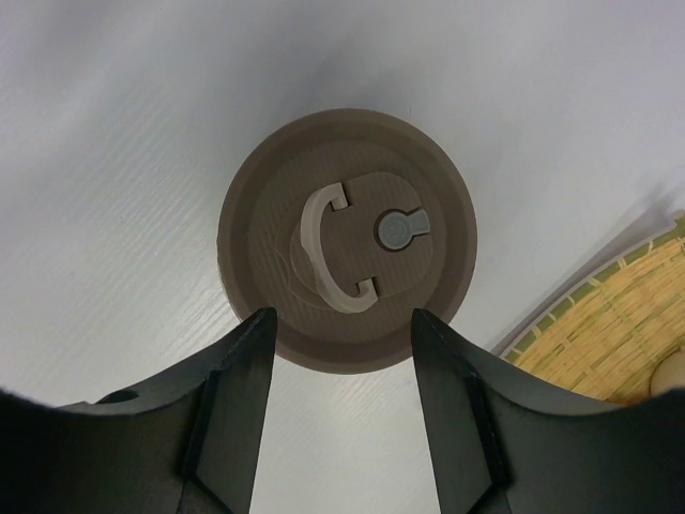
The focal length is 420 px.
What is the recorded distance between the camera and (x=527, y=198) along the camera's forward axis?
0.864 feet

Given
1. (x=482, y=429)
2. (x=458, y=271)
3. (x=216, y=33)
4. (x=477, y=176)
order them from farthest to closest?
(x=477, y=176), (x=216, y=33), (x=458, y=271), (x=482, y=429)

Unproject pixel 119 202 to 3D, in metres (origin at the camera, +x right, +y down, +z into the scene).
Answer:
(-0.124, -0.032, 0.228)

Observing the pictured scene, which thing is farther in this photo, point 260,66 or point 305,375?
point 305,375

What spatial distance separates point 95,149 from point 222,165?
6.5 centimetres

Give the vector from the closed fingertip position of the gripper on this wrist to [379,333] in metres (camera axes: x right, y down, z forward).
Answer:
(0.017, 0.013, 0.041)

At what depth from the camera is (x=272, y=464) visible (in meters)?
0.282

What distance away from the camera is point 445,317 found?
0.638 feet

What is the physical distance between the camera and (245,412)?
0.106 meters

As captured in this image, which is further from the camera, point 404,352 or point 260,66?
point 260,66

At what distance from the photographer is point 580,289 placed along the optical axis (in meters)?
0.273

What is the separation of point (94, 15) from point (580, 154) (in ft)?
0.929

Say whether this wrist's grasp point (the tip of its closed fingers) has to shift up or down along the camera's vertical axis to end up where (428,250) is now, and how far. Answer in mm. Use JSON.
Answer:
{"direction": "up", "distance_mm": 25}

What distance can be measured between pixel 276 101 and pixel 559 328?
0.757 ft

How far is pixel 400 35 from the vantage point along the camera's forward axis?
0.229 meters

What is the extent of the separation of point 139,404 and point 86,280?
8.01 inches

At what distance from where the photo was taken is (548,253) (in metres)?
0.275

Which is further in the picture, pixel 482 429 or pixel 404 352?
pixel 404 352

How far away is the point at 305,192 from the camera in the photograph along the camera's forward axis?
182mm

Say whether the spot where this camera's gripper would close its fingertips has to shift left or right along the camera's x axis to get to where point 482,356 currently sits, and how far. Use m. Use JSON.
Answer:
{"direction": "right", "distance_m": 0.034}

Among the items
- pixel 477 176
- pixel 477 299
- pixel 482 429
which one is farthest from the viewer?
pixel 477 299

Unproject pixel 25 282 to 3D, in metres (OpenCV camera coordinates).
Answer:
(-0.179, 0.011, 0.230)

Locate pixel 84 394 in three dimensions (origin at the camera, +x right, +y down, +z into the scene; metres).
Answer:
(-0.159, 0.080, 0.251)

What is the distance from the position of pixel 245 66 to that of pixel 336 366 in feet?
0.530

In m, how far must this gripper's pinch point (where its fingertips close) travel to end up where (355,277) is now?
0.037

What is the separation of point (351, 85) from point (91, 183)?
151 mm

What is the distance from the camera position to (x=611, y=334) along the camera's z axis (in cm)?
29.2
